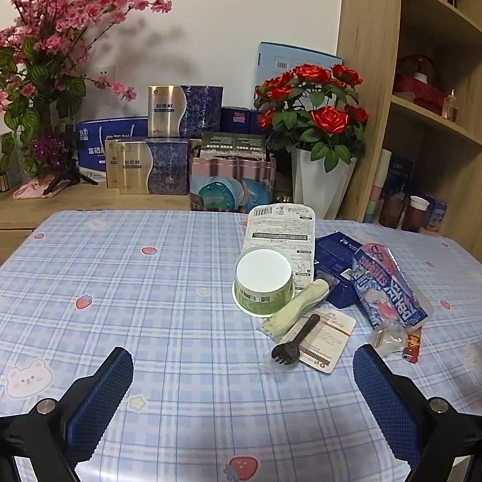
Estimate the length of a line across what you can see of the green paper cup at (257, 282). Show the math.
Physical size ≈ 7.2 cm
Edge pixels: (233, 282), (293, 282)
Size in pixels = 293 - 233 = 60 px
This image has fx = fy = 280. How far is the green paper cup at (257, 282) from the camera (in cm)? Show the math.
Depth = focal length · physical size / size in pixels = 280 · 7.2 / 60 = 33.6 cm
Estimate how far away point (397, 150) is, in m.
0.883
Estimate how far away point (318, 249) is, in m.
0.453
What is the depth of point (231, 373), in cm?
28.5
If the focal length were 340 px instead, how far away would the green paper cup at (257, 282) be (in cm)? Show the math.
Depth = focal length · physical size / size in pixels = 340 · 7.2 / 60 = 40.8 cm
